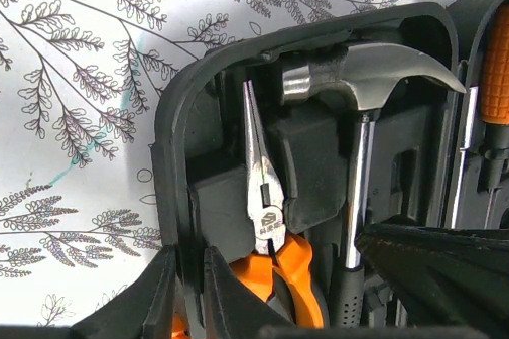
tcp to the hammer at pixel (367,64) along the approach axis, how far About 2.1 inches along the axis.
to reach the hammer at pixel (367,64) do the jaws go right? Yes.
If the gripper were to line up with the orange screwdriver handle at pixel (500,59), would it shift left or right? Right, judging by the image.
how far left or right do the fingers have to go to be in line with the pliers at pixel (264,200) 1.2 inches right, approximately.
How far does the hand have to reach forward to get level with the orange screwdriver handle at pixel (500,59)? The orange screwdriver handle at pixel (500,59): 4.3 inches.
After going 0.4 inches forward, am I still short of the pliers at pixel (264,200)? Yes.
